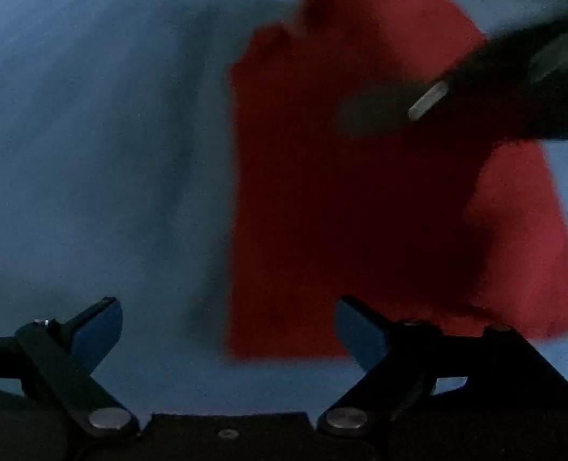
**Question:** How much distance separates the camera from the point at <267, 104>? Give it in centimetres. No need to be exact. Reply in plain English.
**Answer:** From where the picture was taken, the point at <267, 104> is about 24 cm away.

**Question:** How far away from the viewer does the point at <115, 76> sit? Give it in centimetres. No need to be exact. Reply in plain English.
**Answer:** From the lens, the point at <115, 76> is about 25 cm away.

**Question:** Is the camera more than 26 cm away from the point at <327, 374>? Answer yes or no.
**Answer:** no

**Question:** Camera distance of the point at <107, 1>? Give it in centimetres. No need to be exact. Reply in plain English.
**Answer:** The distance from the camera to the point at <107, 1> is 31 cm.

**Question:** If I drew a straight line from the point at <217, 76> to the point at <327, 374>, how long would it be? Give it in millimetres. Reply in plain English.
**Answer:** The 3D distance between the point at <217, 76> and the point at <327, 374> comes to 204 mm.

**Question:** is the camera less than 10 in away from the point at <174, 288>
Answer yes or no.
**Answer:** yes

